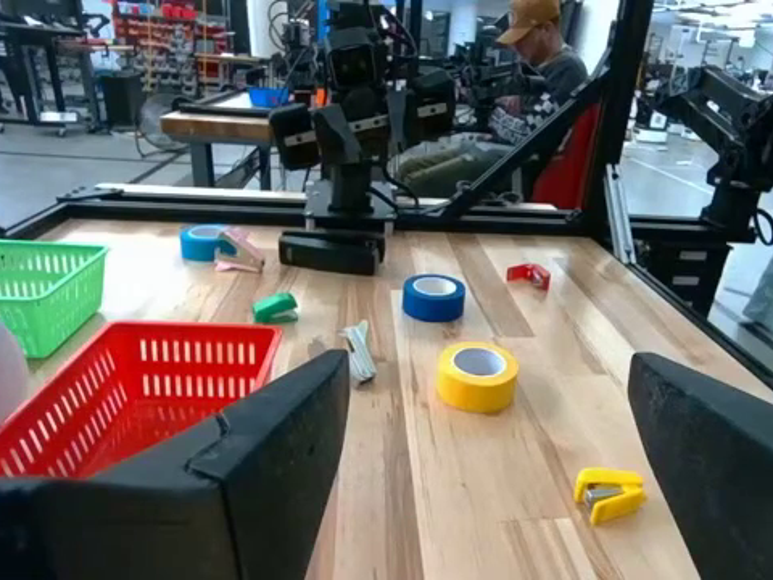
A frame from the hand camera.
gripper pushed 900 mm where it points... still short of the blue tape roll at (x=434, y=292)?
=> No.
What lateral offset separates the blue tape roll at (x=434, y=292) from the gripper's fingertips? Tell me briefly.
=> Approximately 25 mm to the left.
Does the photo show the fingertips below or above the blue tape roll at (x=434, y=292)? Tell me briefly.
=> In the photo, the fingertips are below the blue tape roll at (x=434, y=292).
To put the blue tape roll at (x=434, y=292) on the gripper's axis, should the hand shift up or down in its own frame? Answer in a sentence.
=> Shift down.
